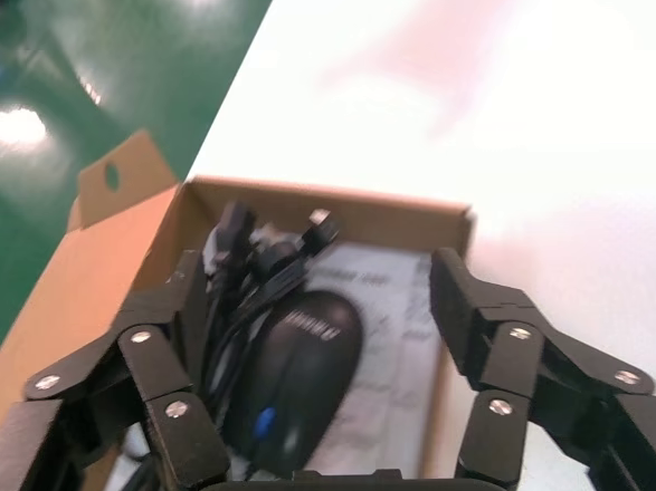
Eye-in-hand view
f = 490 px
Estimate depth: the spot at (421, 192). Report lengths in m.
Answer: That's 0.324m.
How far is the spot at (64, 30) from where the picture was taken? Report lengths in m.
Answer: Roughly 1.711m from the viewpoint.
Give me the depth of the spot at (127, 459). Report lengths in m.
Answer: About 0.248m.
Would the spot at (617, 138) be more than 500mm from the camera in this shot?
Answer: No.
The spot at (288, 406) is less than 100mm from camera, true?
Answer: No.
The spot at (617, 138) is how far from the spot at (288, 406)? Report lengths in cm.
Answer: It comes to 27.5cm.
